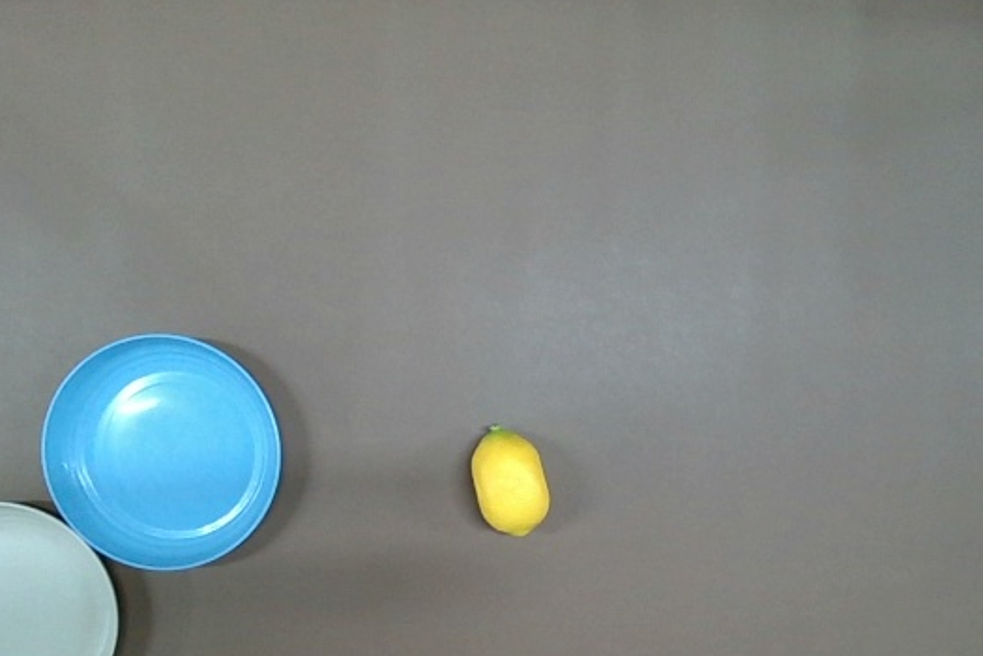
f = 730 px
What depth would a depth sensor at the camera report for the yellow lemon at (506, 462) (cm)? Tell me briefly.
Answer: The estimated depth of the yellow lemon at (506, 462) from the camera is 57.7 centimetres.
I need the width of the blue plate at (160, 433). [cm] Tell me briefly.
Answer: Width-wise, the blue plate at (160, 433) comes in at 19.6 centimetres.
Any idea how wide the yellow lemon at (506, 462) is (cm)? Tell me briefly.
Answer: The yellow lemon at (506, 462) has a width of 5.4 centimetres.
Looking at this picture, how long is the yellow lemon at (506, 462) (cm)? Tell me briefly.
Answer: The actual length of the yellow lemon at (506, 462) is close to 9.0 centimetres.
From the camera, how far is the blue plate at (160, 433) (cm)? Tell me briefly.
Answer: From the lens, the blue plate at (160, 433) is about 61.9 centimetres away.
